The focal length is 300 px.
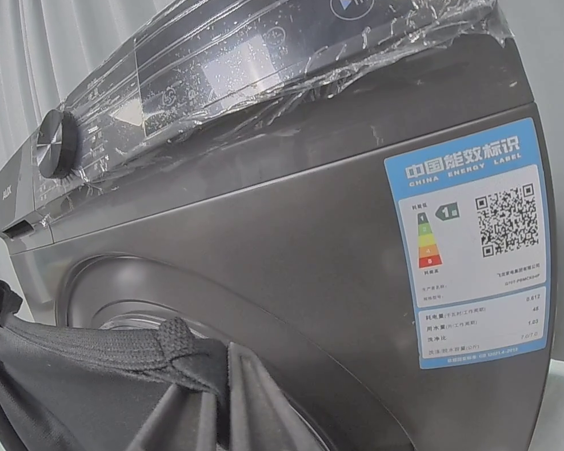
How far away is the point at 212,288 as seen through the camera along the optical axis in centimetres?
19.0

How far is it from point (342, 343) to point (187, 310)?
0.371 feet

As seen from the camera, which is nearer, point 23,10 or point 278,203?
point 278,203

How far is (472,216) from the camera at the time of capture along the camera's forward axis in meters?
0.12

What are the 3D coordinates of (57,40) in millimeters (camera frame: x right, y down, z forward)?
(-840, -709, 791)

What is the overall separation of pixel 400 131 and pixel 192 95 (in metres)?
0.10

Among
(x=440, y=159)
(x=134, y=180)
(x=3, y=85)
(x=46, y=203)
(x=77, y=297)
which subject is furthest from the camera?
(x=3, y=85)

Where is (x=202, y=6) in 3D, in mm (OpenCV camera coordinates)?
(-40, -121, 133)

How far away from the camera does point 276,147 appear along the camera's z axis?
141mm

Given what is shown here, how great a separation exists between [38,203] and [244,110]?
0.25 m

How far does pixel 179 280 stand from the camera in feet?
0.66

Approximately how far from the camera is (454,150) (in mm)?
116

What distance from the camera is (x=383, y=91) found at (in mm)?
118

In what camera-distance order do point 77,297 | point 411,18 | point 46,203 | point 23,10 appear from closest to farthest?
point 411,18
point 46,203
point 77,297
point 23,10

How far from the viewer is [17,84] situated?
0.92 m

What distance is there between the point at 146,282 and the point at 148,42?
0.18 meters

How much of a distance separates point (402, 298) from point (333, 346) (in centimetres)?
5.0

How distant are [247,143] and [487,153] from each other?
0.11 meters

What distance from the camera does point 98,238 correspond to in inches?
8.51

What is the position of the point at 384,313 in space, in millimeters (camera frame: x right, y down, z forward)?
(53, 44, 150)

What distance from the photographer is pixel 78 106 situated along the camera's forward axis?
0.620 ft

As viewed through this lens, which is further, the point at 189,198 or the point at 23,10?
the point at 23,10
